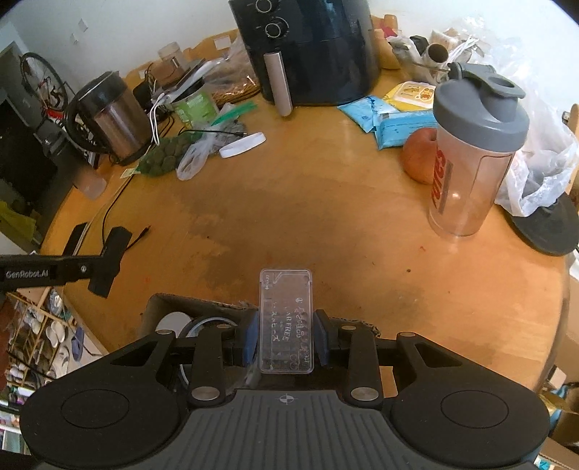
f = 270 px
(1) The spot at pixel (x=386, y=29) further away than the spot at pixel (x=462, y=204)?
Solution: Yes
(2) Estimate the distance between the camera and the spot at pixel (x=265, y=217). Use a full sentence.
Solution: As far as I can tell, the spot at pixel (x=265, y=217) is 15.2 inches from the camera.
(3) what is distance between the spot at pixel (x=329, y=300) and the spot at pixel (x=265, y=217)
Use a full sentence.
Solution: From the spot at pixel (x=329, y=300) to the spot at pixel (x=265, y=217) it is 6.2 inches.
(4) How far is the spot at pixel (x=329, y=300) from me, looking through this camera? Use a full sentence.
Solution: Looking through the camera, the spot at pixel (x=329, y=300) is about 11.7 inches away.
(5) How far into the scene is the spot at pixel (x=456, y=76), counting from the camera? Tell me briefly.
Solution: The depth at the spot at pixel (x=456, y=76) is 6.3 inches.
